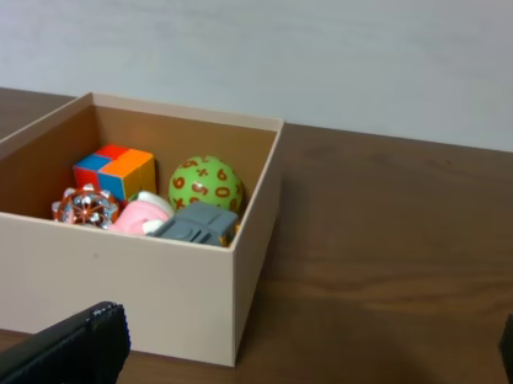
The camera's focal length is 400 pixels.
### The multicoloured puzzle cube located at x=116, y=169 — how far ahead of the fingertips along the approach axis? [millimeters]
249 mm.

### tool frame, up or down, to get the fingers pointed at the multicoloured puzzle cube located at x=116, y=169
Down.

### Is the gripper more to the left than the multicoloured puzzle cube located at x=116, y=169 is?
No.

